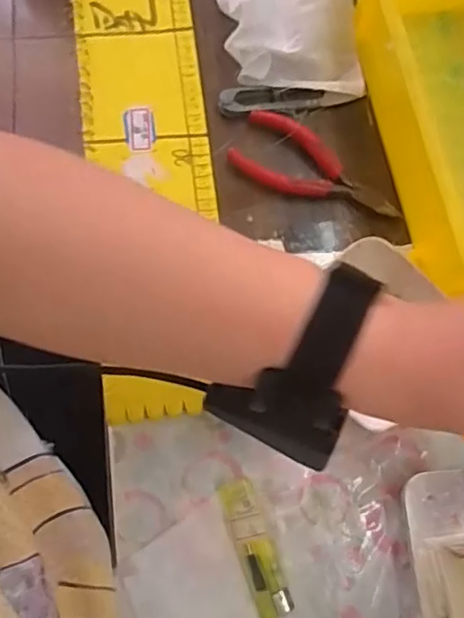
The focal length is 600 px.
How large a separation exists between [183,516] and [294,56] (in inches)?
12.32

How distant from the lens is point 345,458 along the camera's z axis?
1.164ft

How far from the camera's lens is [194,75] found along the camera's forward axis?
1.376 feet

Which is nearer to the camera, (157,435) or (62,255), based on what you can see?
(62,255)

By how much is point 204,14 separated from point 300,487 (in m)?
0.34

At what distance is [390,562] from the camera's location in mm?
335

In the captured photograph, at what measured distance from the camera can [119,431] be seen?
0.35m

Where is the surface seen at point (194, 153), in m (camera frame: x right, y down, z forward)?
(-0.024, -0.101, 0.401)

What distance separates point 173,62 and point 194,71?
0.02 metres

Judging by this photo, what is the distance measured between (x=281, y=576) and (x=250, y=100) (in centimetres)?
31.0

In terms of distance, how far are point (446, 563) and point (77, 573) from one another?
0.20m

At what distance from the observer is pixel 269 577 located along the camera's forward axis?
12.61 inches

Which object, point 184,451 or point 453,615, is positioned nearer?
point 453,615

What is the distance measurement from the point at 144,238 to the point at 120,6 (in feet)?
0.87

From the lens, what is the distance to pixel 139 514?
0.34 metres

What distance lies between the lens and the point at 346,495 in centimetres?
34.8

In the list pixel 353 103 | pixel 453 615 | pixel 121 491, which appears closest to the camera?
pixel 453 615

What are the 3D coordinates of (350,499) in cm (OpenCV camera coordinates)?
(7.0, 11.3, 34.8)

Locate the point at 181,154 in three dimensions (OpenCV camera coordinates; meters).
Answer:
(-0.033, -0.100, 0.399)

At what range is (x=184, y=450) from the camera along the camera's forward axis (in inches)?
13.86

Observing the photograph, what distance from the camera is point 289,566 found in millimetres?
328

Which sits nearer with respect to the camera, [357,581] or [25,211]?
[25,211]

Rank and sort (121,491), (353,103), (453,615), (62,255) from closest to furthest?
(62,255) → (453,615) → (121,491) → (353,103)
